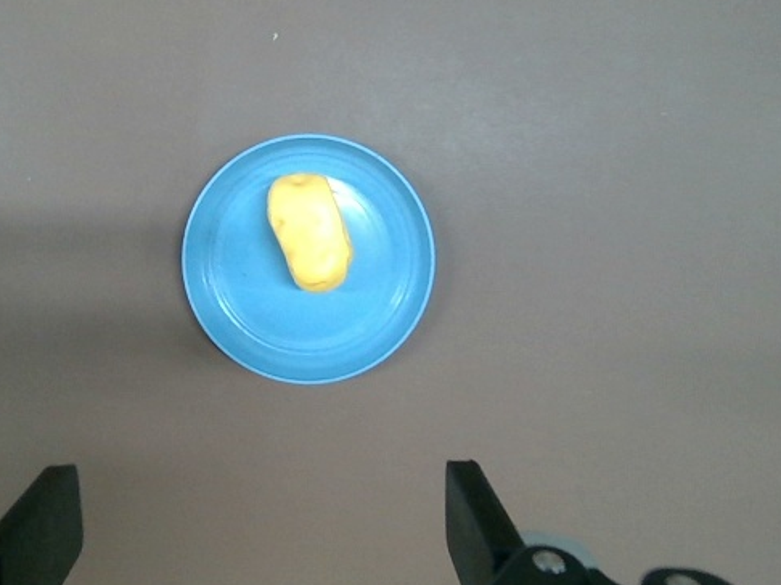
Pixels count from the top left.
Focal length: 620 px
Question: Is the blue plate seen at (294, 335) situated farther than 0.16 m from the tips of the gripper's fingers, straight-line? (Y/N)
Answer: Y

Question: As pictured, are the gripper fingers to the left or the right of the yellow potato seen at (306, 220)?
Answer: Left

Question: To get to the yellow potato seen at (306, 220), what vertical direction in the photo does the blue plate seen at (294, 335) need to move in?
Answer: Up

Question: Suppose the gripper extends 0.6 m forward. Do the fingertips end up short of the point level with the yellow potato seen at (306, 220)? (Y/N)
Answer: N

